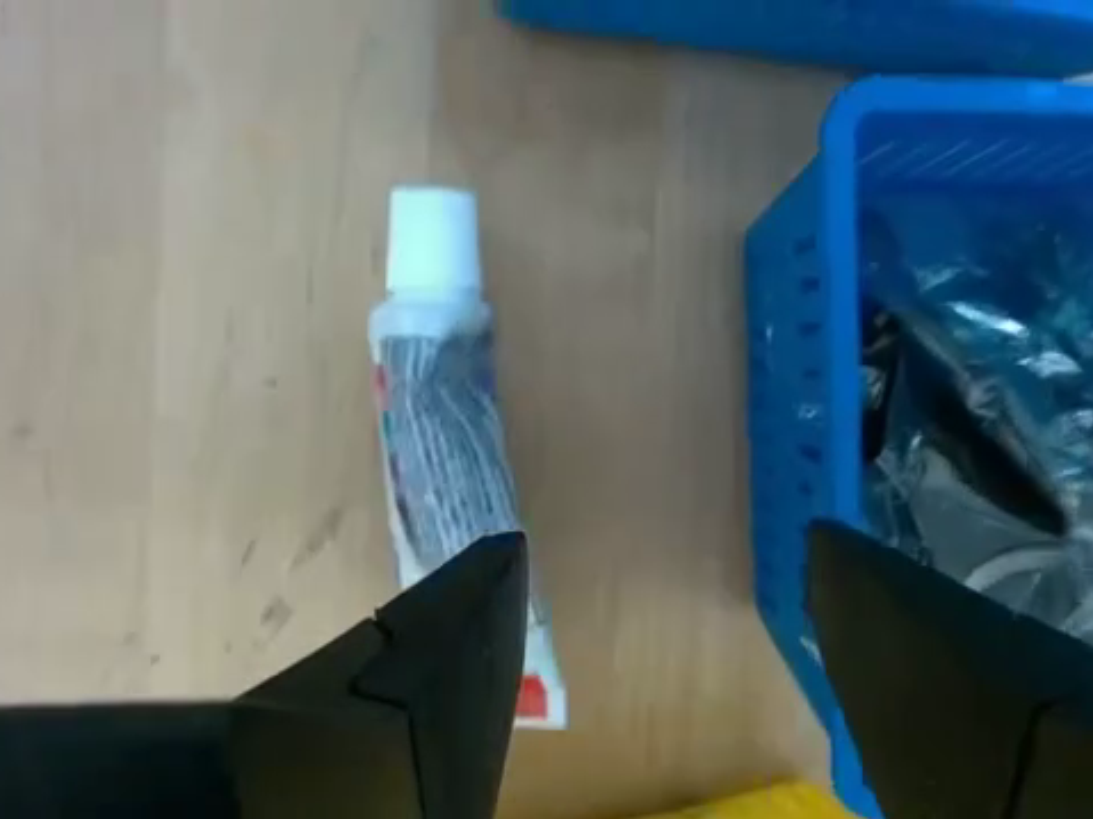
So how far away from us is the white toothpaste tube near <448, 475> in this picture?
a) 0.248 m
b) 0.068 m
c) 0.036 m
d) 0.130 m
d) 0.130 m
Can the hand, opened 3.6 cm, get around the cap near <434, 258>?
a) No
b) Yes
b) Yes
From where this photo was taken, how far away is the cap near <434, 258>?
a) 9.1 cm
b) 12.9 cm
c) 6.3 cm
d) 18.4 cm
b) 12.9 cm
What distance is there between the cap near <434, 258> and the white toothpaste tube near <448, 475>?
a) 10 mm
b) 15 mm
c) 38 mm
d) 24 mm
c) 38 mm
